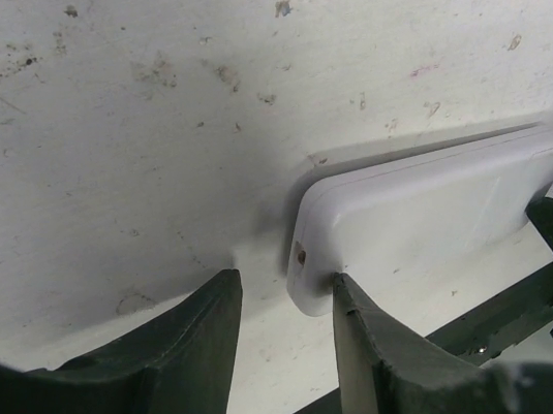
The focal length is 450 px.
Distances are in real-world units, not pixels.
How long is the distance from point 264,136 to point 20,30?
6.1 cm

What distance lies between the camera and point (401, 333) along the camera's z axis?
0.293 ft

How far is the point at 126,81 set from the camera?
100 millimetres

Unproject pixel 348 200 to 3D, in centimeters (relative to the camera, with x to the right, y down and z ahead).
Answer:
(2.2, -0.2, 13.3)

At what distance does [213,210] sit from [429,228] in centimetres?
8.1

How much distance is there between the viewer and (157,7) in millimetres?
94

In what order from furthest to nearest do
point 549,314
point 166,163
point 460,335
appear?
point 549,314 → point 460,335 → point 166,163

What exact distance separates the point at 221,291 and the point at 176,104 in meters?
0.049

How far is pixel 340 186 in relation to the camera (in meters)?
0.136

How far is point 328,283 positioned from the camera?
15.1 cm

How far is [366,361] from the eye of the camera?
0.075 meters

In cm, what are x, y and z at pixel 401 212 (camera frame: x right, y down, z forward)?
(4.1, 0.2, 14.6)

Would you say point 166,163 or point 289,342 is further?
point 289,342

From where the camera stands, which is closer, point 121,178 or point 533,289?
point 121,178

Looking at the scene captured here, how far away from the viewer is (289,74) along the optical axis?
0.387 feet

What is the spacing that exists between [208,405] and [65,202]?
0.058 metres

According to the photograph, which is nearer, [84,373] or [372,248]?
[84,373]

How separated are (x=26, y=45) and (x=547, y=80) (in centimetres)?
18.0

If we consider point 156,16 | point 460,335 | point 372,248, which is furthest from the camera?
point 460,335

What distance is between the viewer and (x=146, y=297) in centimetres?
14.1

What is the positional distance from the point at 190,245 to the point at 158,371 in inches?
2.78

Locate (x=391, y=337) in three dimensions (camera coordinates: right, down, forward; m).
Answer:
(0.023, 0.026, 0.087)

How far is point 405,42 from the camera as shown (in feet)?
0.426
